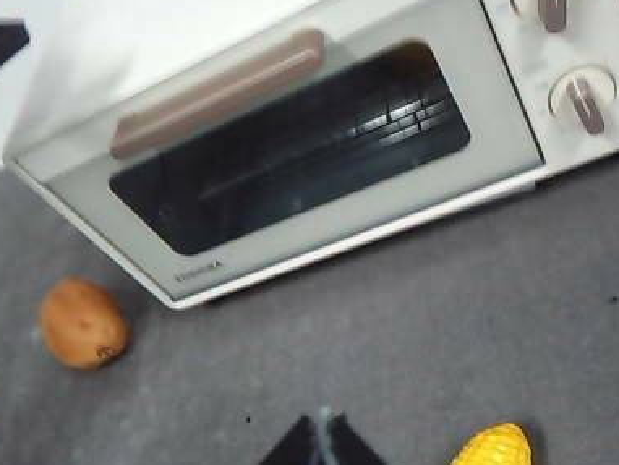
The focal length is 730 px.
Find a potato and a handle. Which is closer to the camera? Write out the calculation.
Potato: at (85, 329), depth ≈ 58.4 cm
Handle: at (266, 73), depth ≈ 37.8 cm
Depths: 37.8 < 58.4
Answer: handle
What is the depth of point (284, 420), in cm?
48.5
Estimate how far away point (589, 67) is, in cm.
40.0
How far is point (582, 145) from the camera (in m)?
0.441
